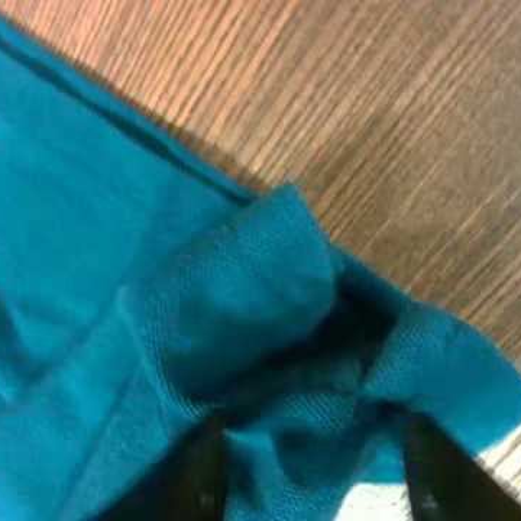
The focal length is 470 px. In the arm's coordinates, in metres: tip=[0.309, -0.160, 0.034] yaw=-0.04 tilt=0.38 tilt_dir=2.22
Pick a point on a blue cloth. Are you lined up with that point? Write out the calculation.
Blue cloth: pixel (106, 297)
Where the gripper would land: (328, 424)
Gap right in the picture ~ -0.087 m
Gap up in the picture ~ 0.013 m
Picture right, in the arm's axes = (cos(yaw), sin(yaw)) = (cos(-0.04), sin(-0.04)) = (0.999, -0.040)
Picture up, in the arm's axes = (-sin(yaw), cos(yaw)) = (0.040, 0.999)
Move = gap right * picture right + gap up * picture up = -0.087 * (0.999, -0.040) + 0.013 * (0.040, 0.999) = (-0.086, 0.016) m
Target = tip + move = (0.309, -0.160) + (-0.086, 0.016) = (0.223, -0.144) m
Length of the move = sqrt((-0.086)**2 + 0.016**2) = 0.087 m
Lined up (within 0.02 m)? 0.087 >= 0.02, so no
